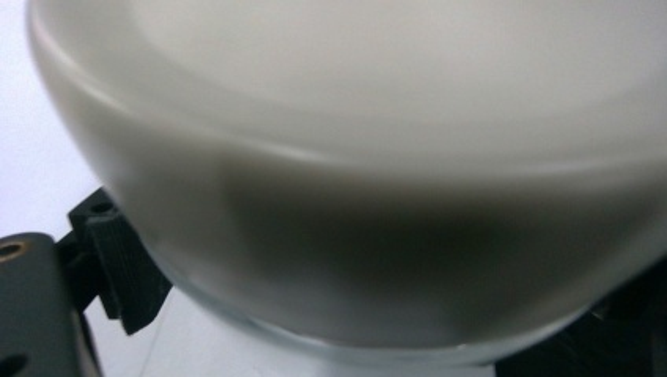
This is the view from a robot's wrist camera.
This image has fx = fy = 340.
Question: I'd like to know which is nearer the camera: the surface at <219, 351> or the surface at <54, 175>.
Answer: surface at <219, 351>

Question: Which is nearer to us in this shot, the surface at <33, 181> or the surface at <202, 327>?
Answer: surface at <202, 327>

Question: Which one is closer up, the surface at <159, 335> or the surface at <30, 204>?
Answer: surface at <159, 335>

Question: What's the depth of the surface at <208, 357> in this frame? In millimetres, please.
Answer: 197

